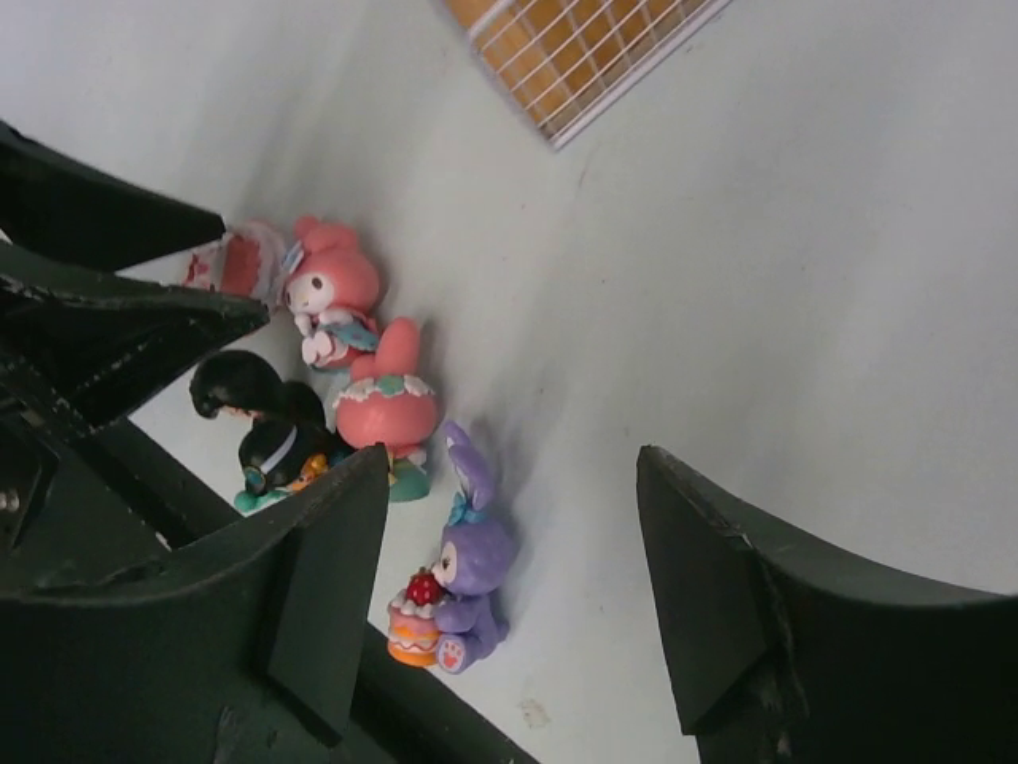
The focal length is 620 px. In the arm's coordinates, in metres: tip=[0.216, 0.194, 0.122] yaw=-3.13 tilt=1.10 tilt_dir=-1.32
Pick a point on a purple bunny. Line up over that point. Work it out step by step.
Purple bunny: at (479, 549)
Spot straight below the gripper: (628, 467)
Offset right in the picture: about -0.050 m
Offset up in the picture: about -0.031 m
Picture right, in the arm's axes = (cos(yaw), sin(yaw)) = (cos(-3.13), sin(-3.13)) = (-1.000, -0.012)
Picture up, in the arm's axes = (-sin(yaw), cos(yaw)) = (0.012, -1.000)
Move = offset right * picture right + offset up * picture up = -0.050 * (-1.000, -0.012) + (-0.031) * (0.012, -1.000) = (0.050, 0.032) m
Target = tip + move = (0.216, 0.194) + (0.050, 0.032) = (0.266, 0.226) m
Length of the move = sqrt(0.050^2 + 0.032^2) = 0.059 m
Lined up before moving (within 0.02 m)? 0.059 >= 0.02, so no
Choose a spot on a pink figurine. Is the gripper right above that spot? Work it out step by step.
Pink figurine: at (334, 287)
Spot straight below the gripper: (628, 467)
Offset right in the picture: about -0.115 m
Offset up in the picture: about 0.077 m
Picture right, in the arm's axes = (cos(yaw), sin(yaw)) = (cos(-3.13), sin(-3.13)) = (-1.000, -0.012)
Picture up, in the arm's axes = (-sin(yaw), cos(yaw)) = (0.012, -1.000)
Move = offset right * picture right + offset up * picture up = -0.115 * (-1.000, -0.012) + 0.077 * (0.012, -1.000) = (0.116, -0.076) m
Target = tip + move = (0.216, 0.194) + (0.116, -0.076) = (0.332, 0.118) m
Length of the move = sqrt(0.116^2 + (-0.076)^2) = 0.139 m
Lined up (within 0.02 m)? 0.139 >= 0.02, so no
